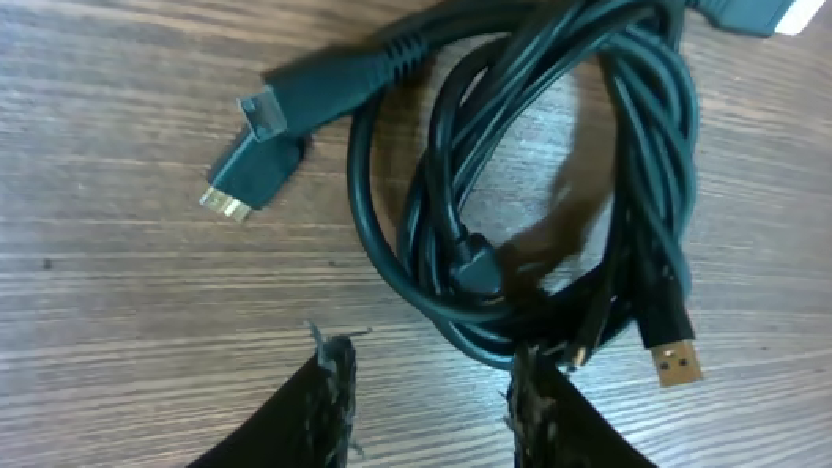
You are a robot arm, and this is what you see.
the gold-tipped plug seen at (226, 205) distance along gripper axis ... 0.05 metres.
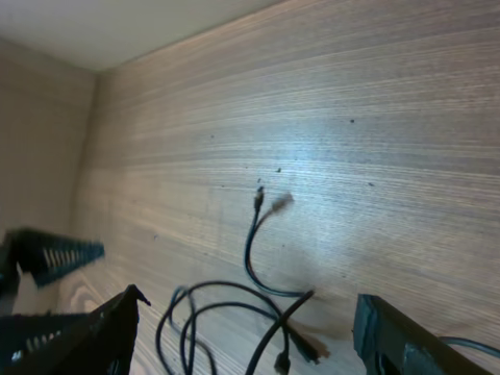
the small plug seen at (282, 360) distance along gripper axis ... 0.21 metres.
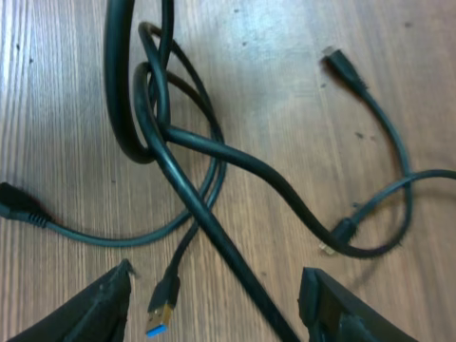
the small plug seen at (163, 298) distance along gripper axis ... 0.07 metres.
